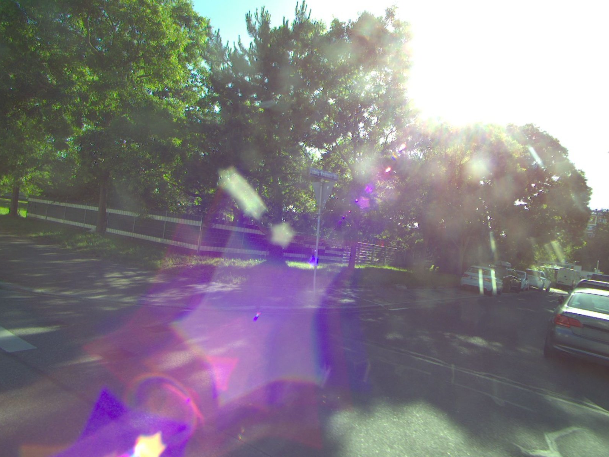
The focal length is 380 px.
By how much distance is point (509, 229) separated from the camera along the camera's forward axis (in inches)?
1114

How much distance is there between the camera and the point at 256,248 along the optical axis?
19.2 m

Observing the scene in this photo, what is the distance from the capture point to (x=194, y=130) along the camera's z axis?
12594 mm

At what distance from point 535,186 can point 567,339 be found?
35.1 meters

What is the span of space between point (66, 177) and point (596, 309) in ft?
83.5

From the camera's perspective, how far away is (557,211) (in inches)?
1313

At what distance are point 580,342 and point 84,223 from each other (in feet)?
78.3

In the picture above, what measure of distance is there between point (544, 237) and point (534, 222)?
154 cm

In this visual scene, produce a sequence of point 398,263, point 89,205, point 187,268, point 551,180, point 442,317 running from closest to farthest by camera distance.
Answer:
point 442,317, point 187,268, point 89,205, point 398,263, point 551,180

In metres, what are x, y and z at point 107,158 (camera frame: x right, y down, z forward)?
(-7.03, -2.40, 13.95)

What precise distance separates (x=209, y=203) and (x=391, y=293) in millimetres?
6999

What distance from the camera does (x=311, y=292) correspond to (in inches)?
417

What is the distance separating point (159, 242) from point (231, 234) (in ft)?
11.1

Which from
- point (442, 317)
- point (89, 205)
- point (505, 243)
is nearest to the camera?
point (442, 317)

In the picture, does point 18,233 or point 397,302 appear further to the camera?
point 18,233

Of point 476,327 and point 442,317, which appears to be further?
point 442,317

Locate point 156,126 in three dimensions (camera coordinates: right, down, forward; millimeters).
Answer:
(-5155, -3427, 13592)

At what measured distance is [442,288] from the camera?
61.9 feet

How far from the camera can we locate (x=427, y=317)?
9766mm

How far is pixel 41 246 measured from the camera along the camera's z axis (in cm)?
1220

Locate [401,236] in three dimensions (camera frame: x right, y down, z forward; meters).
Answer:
(7.85, 0.63, 29.77)

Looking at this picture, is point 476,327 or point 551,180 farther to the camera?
point 551,180

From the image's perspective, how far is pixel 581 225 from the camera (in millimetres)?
31648
